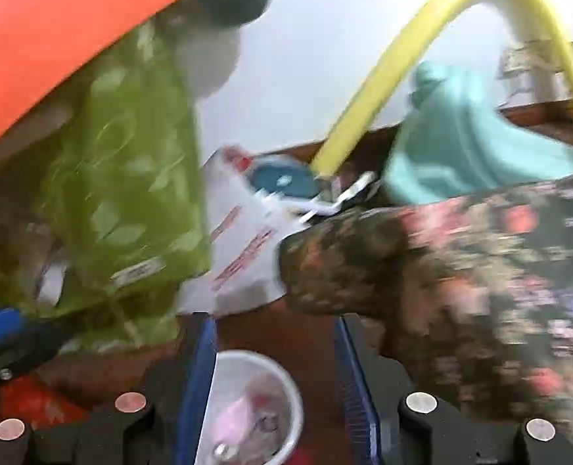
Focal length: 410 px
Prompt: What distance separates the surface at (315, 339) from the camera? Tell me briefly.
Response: The surface at (315, 339) has a depth from the camera of 76.9 cm.

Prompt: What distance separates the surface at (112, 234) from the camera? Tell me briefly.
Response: The surface at (112, 234) has a depth from the camera of 39.0 cm.

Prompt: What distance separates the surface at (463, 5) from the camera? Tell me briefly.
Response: The surface at (463, 5) has a depth from the camera of 72.8 cm.

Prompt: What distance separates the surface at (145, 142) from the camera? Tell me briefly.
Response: The surface at (145, 142) has a depth from the camera of 34.9 cm.

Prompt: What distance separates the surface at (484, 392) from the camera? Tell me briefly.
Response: The surface at (484, 392) has a depth from the camera of 23.7 cm.

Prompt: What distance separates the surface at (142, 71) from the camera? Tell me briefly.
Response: The surface at (142, 71) has a depth from the camera of 36.9 cm.

